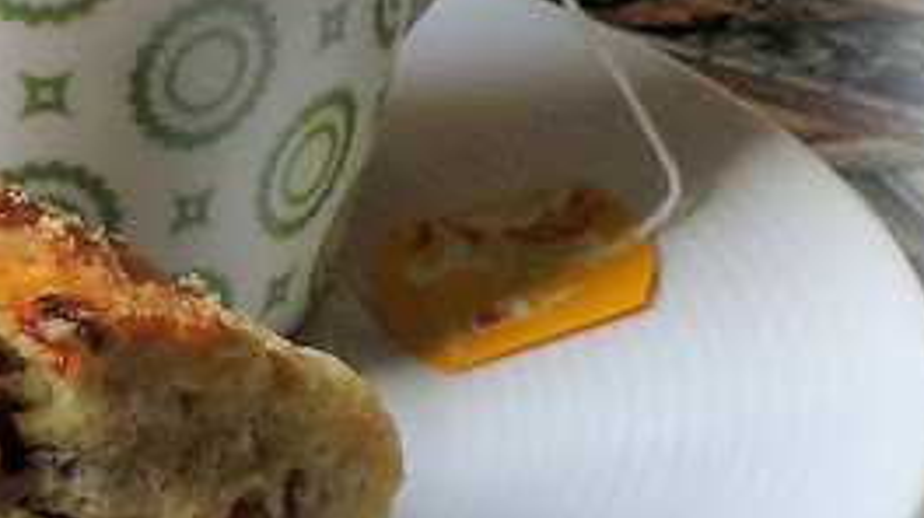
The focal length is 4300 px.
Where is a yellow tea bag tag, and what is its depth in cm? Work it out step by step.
Position in the image: (512, 274)
Edge pixels: (379, 302), (649, 243)
Size in pixels = sqrt((649 - 379)**2 + (302 - 243)**2) = 276 px
Physical size ~ 2.4 cm
Depth = focal length * physical size / size in pixels = 4300 * 2.4 / 276 = 37.4 cm
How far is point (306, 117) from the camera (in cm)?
35.6
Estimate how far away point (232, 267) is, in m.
0.359
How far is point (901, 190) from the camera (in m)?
0.431
